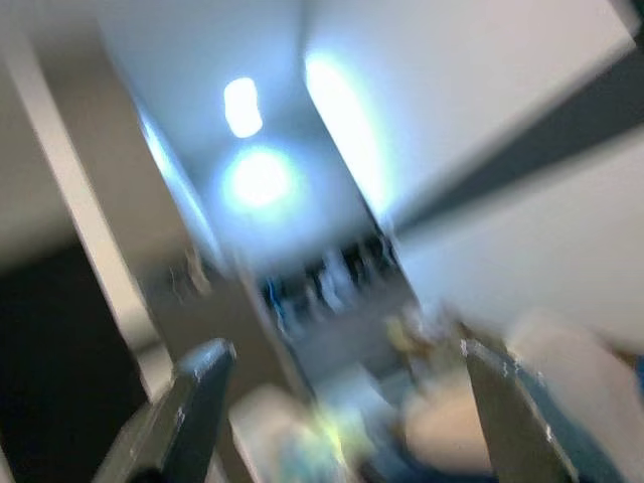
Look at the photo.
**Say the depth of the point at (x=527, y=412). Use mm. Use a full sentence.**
The estimated depth of the point at (x=527, y=412) from the camera is 77mm.

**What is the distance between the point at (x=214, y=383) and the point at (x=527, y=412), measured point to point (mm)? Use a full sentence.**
The point at (x=214, y=383) and the point at (x=527, y=412) sit about 66mm from each other.

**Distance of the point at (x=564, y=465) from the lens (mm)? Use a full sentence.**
The picture puts the point at (x=564, y=465) at a depth of 68mm.

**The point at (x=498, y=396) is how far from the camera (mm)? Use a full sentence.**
Along the camera's viewing axis, the point at (x=498, y=396) is 89mm out.

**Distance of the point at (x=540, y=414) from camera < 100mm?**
Yes.

